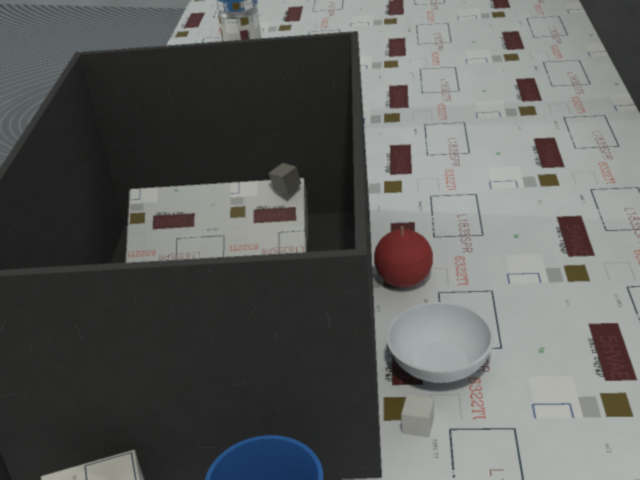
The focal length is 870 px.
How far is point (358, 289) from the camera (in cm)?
58.8
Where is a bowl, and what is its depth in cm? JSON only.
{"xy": [440, 341], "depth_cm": 81.7}
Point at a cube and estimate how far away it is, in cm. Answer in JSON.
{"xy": [285, 178], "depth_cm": 89.2}
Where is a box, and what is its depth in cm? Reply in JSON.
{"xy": [216, 221], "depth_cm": 91.3}
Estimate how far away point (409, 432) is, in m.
0.729
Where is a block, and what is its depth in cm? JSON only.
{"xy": [418, 416], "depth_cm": 71.6}
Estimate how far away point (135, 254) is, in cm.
90.7
